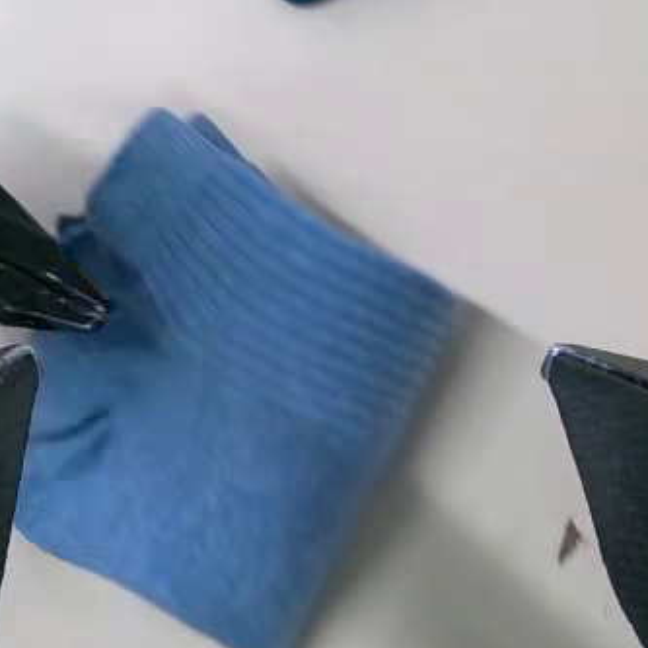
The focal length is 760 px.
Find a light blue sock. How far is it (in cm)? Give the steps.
Location: (215, 434)
Opposite edges: (108, 574), (299, 206)
Size in pixels = √((299 − 108)² + (574 − 206)²) = 415 px
Actual size ≈ 8.8 cm
Distance from the camera = focal length × actual size ÷ size in pixels = 760 × 8.8 ÷ 415 = 16.1 cm
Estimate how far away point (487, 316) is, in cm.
15.1
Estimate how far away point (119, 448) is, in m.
0.17
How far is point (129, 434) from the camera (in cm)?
17.2
